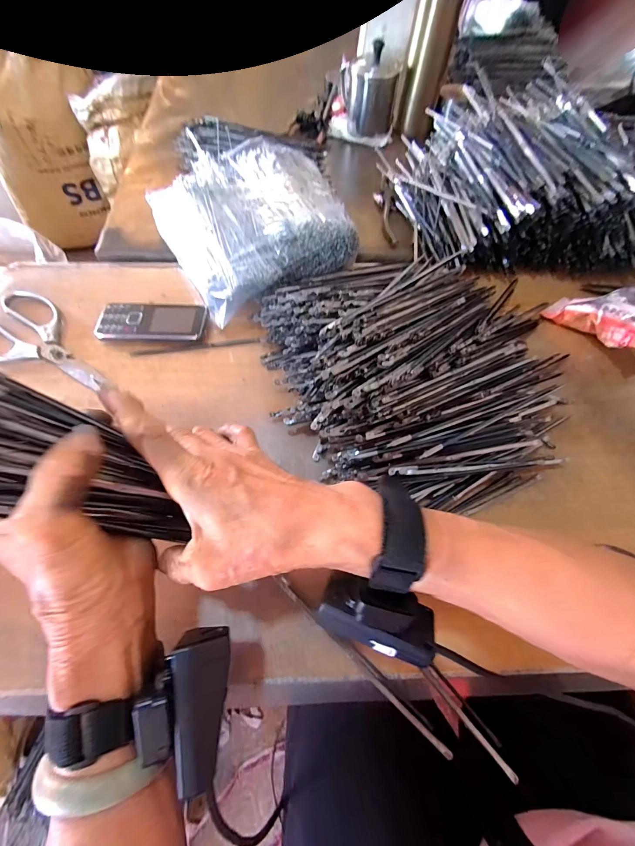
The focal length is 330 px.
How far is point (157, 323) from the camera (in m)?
0.389
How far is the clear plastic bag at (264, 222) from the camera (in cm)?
43.8
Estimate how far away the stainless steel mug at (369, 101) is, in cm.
57.1
